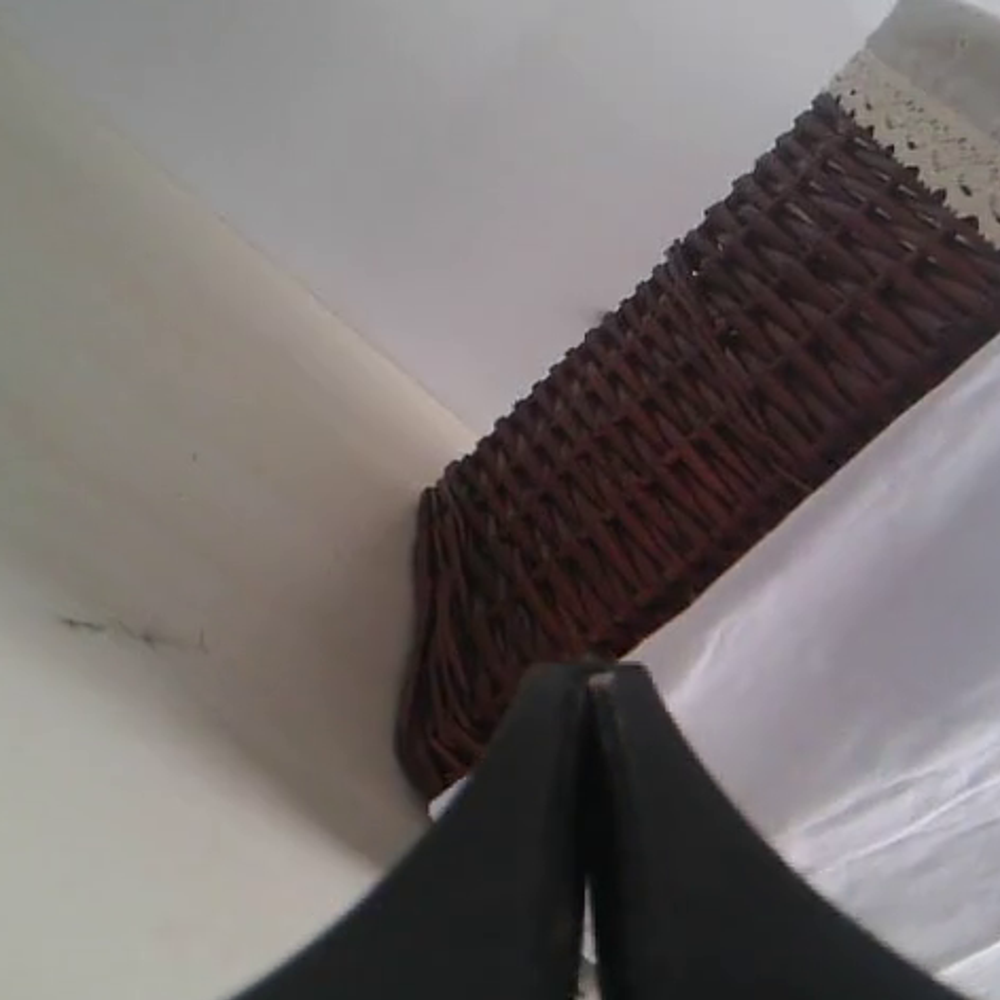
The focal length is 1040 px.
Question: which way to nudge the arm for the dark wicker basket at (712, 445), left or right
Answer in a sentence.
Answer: In the photo, the dark wicker basket at (712, 445) is found to the right of the gripper.

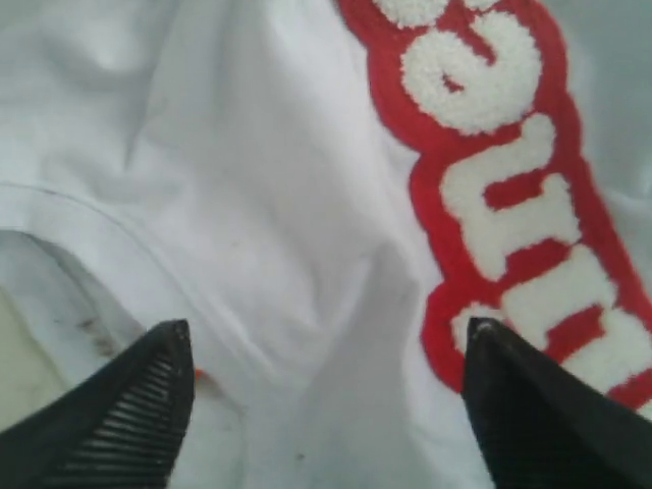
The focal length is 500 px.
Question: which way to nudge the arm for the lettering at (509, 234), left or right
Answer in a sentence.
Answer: In the photo, the lettering at (509, 234) is found to the right of the gripper.

